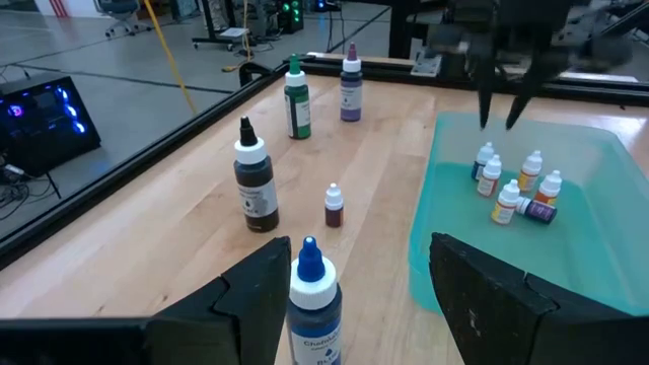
Q: How far is the blue-capped bottle at column 308, row 294 in front of your fingers, counting only the gripper's forward direction?
A: about 2.0 in
Q: For alignment with the blue-capped bottle at column 308, row 294, what lateral step should the arm take?
A: left by 0.8 in
